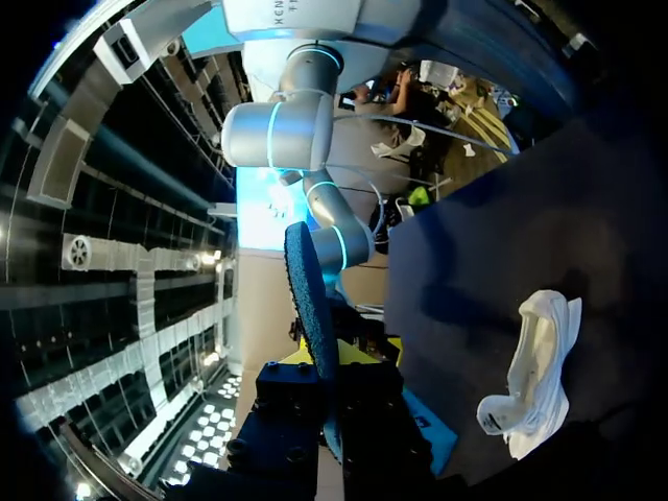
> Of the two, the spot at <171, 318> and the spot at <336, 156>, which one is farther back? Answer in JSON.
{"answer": "spot at <171, 318>"}
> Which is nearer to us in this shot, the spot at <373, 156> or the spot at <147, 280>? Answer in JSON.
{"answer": "spot at <373, 156>"}
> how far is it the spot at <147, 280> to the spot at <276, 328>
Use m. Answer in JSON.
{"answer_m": 3.16}
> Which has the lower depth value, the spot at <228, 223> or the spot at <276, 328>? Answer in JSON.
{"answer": "spot at <276, 328>"}
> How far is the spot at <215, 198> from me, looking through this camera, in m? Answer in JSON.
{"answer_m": 5.90}
